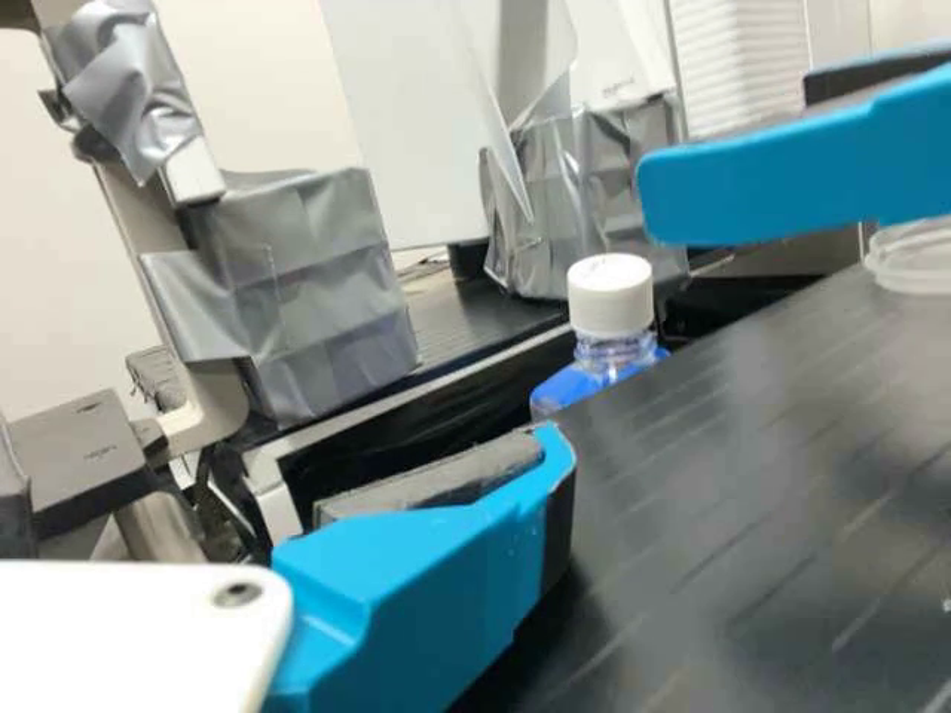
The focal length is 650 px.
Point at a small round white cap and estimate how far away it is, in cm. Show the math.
Position in the image: (609, 285)
Endpoints: (568, 296), (653, 296)
Apparent span = 653 − 568 = 85 px
Real span ≈ 4.0 cm
Distance = focal length × real span / apparent span = 650 × 4.0 / 85 = 30.6 cm
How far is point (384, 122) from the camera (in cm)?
60.3
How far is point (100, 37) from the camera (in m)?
0.264
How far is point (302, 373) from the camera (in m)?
0.314
